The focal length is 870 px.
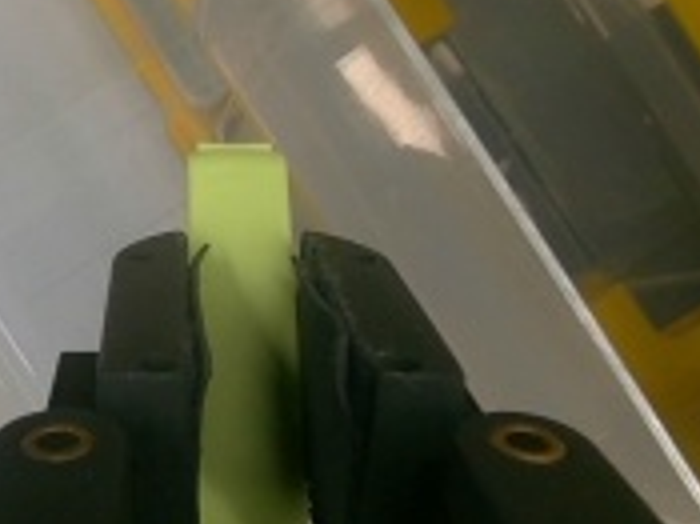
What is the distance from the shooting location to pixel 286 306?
99 mm

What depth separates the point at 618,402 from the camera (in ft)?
0.354

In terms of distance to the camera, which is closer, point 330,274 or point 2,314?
point 330,274

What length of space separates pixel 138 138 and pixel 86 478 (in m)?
0.332

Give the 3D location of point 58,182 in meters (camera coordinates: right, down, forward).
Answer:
(-0.129, -0.036, 0.369)

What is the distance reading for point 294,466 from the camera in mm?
94

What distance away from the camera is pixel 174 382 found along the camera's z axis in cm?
7.5

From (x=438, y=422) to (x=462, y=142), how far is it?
0.037 meters

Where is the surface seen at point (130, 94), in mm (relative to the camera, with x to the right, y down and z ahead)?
(-98, -75, 379)

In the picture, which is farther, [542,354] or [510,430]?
[542,354]

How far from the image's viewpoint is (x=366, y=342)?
0.084 m

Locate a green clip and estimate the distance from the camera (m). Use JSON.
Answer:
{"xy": [246, 410], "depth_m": 0.095}

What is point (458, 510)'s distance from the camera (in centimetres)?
7.2

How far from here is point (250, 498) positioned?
0.304 feet

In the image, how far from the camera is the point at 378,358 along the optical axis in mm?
81

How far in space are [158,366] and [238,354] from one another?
20mm
